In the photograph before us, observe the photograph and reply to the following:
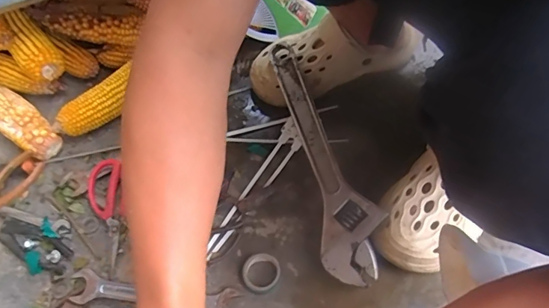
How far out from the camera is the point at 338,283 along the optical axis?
543mm

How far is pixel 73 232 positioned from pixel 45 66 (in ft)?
0.786

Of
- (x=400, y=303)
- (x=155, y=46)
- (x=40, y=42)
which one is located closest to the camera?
(x=155, y=46)

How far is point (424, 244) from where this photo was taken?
52.1cm

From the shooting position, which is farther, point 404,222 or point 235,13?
point 404,222

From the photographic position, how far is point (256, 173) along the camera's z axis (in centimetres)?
61.6

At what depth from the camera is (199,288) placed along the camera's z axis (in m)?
0.351

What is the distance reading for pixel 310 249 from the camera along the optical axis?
22.42 inches

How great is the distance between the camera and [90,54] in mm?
689

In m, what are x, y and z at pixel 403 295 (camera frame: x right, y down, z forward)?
(0.160, 0.176, 0.538)

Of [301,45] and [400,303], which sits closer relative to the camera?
[400,303]

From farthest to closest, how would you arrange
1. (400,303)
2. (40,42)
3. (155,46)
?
(40,42) → (400,303) → (155,46)

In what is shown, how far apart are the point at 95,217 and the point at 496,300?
0.490 m

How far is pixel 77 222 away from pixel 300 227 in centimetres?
29.8

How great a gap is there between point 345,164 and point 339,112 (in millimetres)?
87

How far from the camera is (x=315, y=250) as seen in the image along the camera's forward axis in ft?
1.867

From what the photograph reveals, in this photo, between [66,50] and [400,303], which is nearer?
[400,303]

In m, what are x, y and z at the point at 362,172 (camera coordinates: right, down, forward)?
(0.125, 0.026, 0.620)

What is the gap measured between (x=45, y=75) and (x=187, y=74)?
15.63 inches

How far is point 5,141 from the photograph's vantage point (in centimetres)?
65.3

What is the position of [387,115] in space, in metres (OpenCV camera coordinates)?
(0.172, -0.059, 0.660)

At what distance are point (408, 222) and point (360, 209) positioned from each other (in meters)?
0.059

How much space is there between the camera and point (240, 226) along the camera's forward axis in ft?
1.877
